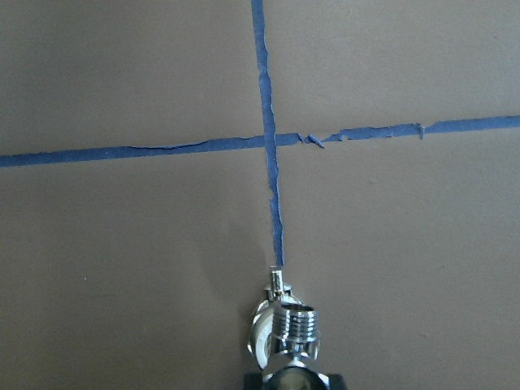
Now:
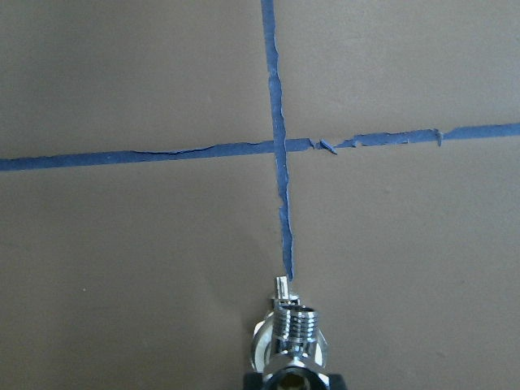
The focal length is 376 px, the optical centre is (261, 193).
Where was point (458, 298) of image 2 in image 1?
[439, 283]
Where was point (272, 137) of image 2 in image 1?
[263, 132]
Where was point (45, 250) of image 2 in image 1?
[46, 242]
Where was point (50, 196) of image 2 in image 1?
[51, 190]
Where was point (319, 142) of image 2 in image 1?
[307, 137]
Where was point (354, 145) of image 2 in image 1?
[340, 139]
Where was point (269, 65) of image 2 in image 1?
[259, 63]
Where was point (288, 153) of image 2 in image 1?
[278, 147]
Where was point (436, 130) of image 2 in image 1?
[418, 124]
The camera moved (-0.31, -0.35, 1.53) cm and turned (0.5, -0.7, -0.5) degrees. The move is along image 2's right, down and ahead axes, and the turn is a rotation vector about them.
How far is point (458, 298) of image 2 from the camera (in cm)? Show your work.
Same point in image 1: (439, 283)
Lens distortion: small
With the camera's turn undone = (439, 283) rotated by (-0.5, 0.7, 0.5) degrees = (444, 289)
Disparity in x = 444 - 458 = -14 px
Pixels from centre = 444 - 261 = 183 px
Depth = (focal length * move right - pixels from centre * move ahead) / disparity = (376 * (-0.31) - 183 * 1.53) / (-14) = (-116.56 - 279.99) / (-14) = -396.55 / (-14) = 28.3 cm
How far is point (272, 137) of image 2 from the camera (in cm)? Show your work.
Same point in image 1: (263, 132)
Lens distortion: small
With the camera's turn undone = (263, 132) rotated by (-0.5, 0.7, 0.5) degrees = (268, 135)
Disparity in x = 268 - 272 = -4 px, too small to triangulate
Depth ~ 30.0 cm
